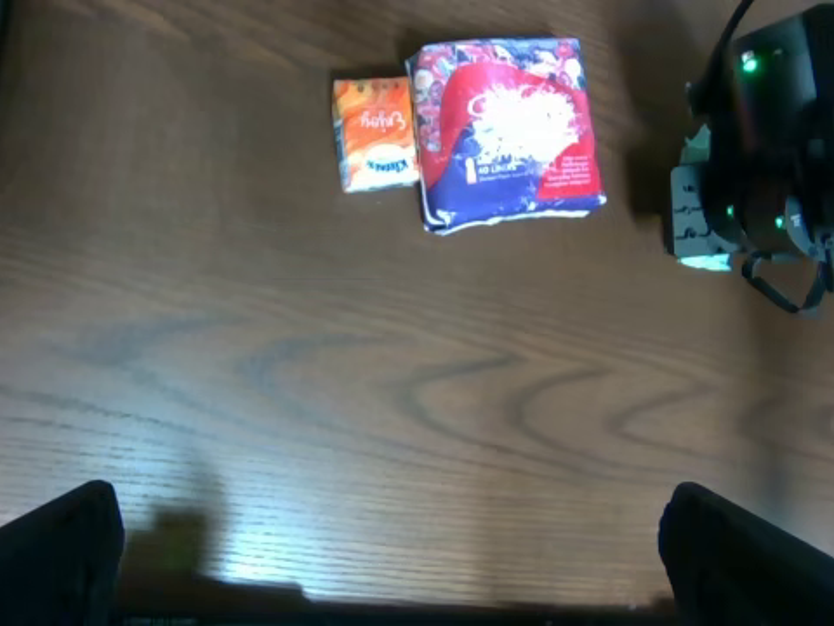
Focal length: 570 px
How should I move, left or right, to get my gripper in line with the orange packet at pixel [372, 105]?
Left.
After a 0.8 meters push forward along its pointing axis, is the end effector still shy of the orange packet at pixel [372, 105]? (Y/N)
N.
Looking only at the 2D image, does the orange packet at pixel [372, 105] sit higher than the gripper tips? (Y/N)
Y.
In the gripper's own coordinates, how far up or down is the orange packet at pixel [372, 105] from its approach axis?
0.030 meters up.
